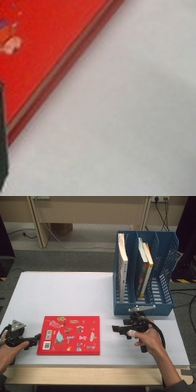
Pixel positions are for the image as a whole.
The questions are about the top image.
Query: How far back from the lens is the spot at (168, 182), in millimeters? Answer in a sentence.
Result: The spot at (168, 182) sits 158 mm from the camera.
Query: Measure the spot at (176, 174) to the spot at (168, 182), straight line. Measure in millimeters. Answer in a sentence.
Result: Going straight from the spot at (176, 174) to the spot at (168, 182) covers 4 mm.
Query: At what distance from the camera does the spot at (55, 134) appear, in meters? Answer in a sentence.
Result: The camera is separated from the spot at (55, 134) by 0.182 m.
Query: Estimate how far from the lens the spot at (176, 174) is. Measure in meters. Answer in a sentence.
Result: The spot at (176, 174) has a depth from the camera of 0.158 m.
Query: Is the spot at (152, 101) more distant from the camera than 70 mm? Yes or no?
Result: yes
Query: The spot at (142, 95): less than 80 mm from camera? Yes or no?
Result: no
